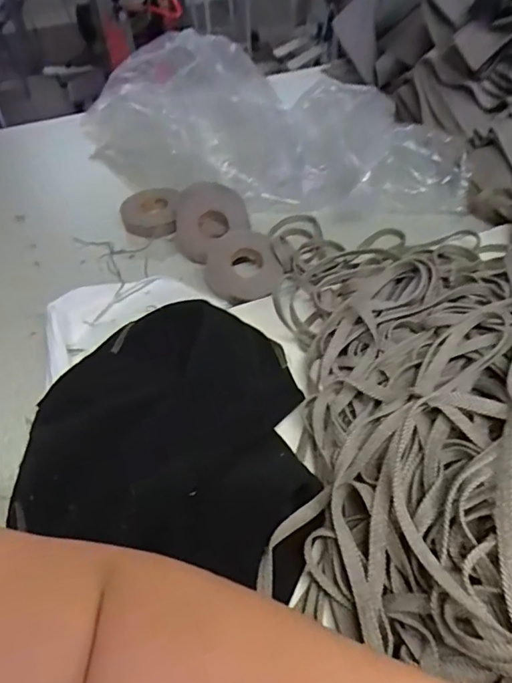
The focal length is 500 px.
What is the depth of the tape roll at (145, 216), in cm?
70.7
